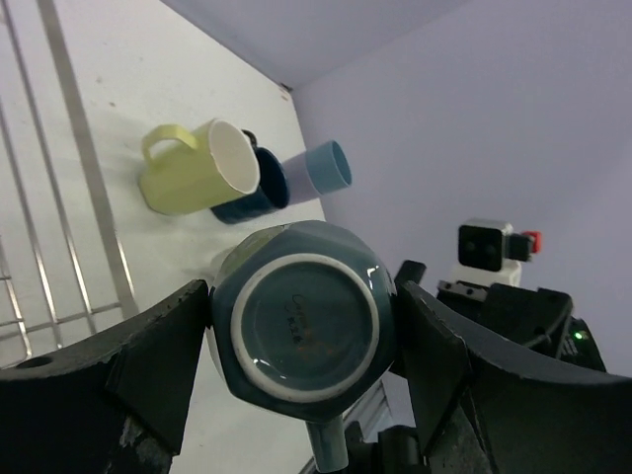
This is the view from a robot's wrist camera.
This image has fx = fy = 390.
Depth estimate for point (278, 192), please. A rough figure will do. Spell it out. Five hundred sixty-four millimetres.
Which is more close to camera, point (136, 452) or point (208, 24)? Point (136, 452).
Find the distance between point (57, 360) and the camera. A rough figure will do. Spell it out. Seventy-seven millimetres.
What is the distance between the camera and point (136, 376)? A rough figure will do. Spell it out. Ninety-one millimetres.
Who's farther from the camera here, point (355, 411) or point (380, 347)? Point (355, 411).
